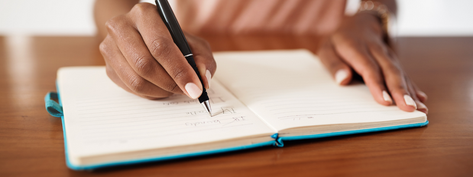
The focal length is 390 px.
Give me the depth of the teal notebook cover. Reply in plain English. Roughly 27.0 centimetres from the viewpoint.
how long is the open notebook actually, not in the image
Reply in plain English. It comes to about 27.9 centimetres.
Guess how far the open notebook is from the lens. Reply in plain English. Looks like 30.7 centimetres.
